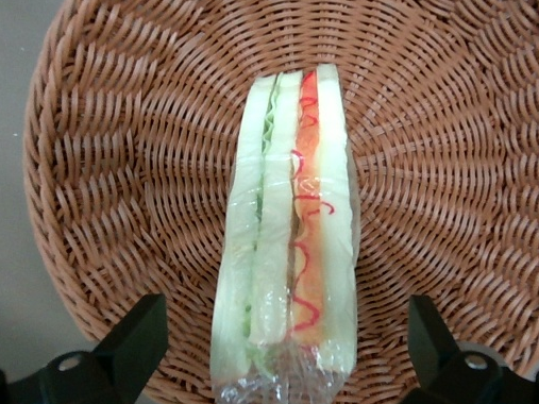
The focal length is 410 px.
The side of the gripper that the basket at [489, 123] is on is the right.
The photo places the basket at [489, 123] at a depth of 0.235 m.
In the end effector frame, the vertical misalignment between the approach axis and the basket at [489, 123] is 0.066 m up.
